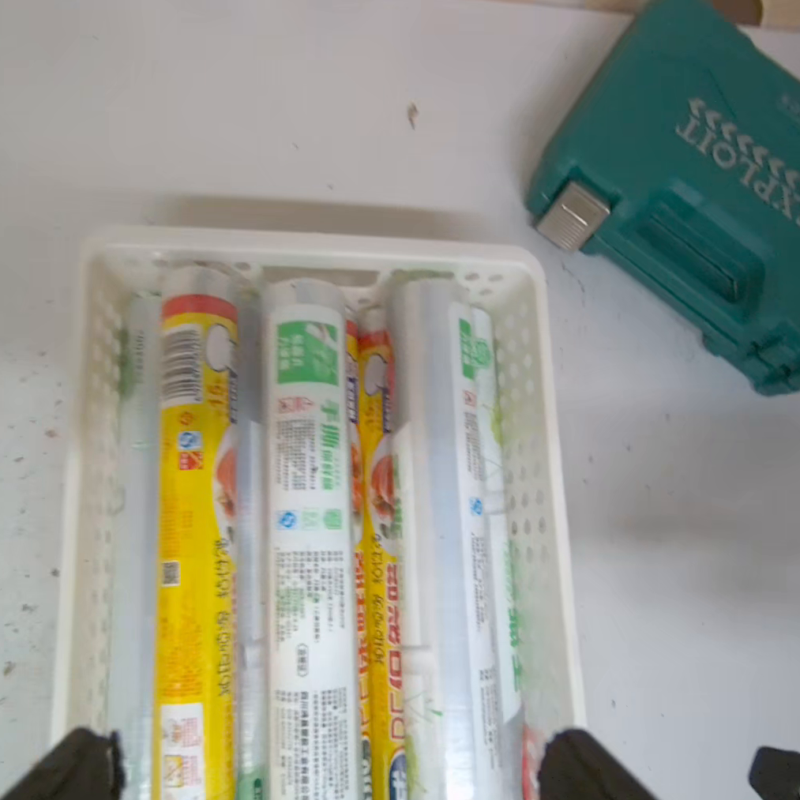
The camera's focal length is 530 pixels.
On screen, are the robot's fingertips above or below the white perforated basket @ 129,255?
below

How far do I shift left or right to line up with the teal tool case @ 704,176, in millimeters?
right by 254 mm

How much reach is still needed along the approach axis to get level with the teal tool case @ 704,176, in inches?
approximately 13.3 in

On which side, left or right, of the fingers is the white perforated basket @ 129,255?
left

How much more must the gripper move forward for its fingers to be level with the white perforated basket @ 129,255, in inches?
approximately 9.2 in

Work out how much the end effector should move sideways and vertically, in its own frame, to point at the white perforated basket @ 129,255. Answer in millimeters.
left by 107 mm / up by 50 mm

